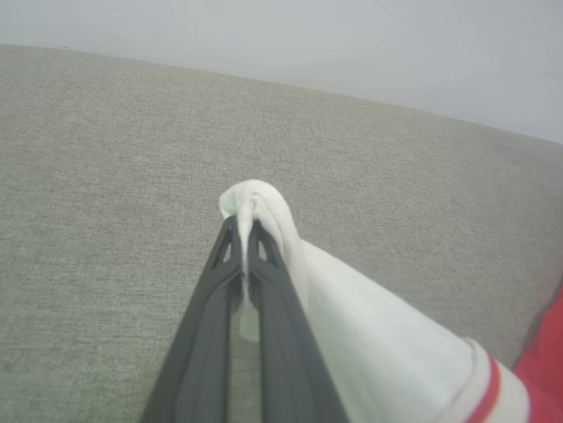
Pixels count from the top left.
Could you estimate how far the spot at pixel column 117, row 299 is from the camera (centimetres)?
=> Maybe 13.8 centimetres.
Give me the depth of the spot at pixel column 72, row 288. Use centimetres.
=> Maybe 13.6 centimetres.
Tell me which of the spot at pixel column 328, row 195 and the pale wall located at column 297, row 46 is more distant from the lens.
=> The pale wall located at column 297, row 46 is farther.
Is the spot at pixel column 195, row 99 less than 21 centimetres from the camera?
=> no
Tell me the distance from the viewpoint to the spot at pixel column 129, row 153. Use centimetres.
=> Roughly 20.5 centimetres.
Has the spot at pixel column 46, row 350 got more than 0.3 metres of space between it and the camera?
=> no
